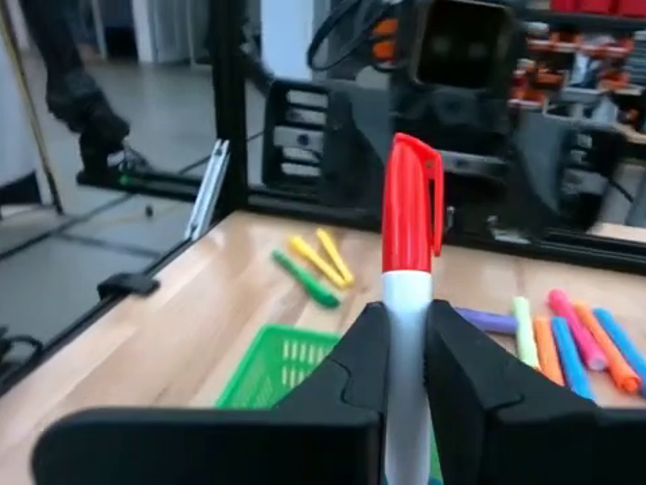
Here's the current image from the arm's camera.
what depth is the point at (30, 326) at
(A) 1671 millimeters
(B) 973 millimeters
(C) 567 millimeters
A

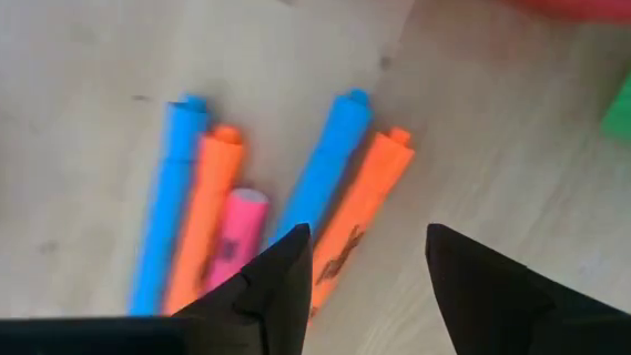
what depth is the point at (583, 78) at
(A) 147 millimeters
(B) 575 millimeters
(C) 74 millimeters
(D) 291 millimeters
A

